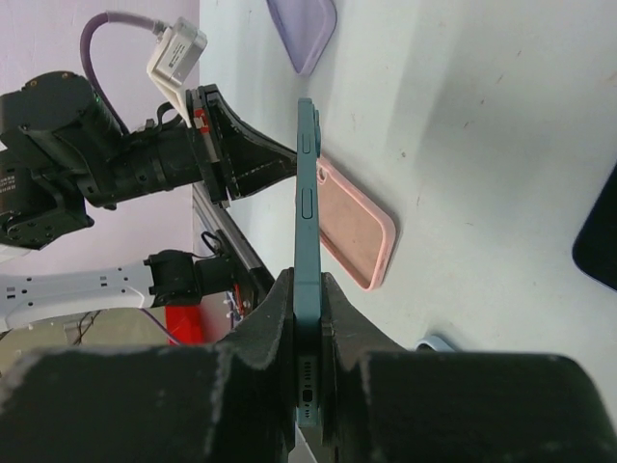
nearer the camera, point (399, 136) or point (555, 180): point (555, 180)
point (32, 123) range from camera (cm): 25.6
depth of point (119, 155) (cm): 30.9
